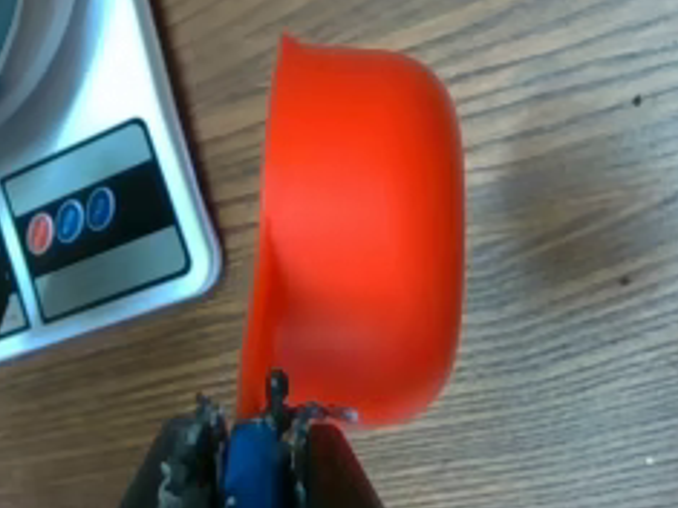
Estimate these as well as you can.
i need the depth for the white scale
=> From the lens, the white scale is about 33.3cm away.
Measure the width of the orange-red scoop from the image.
=> To grasp the orange-red scoop, the gripper must open about 3.0cm.
If I'm looking through this camera, how far away is the orange-red scoop?
=> The orange-red scoop appears at a camera distance of 12.8cm.
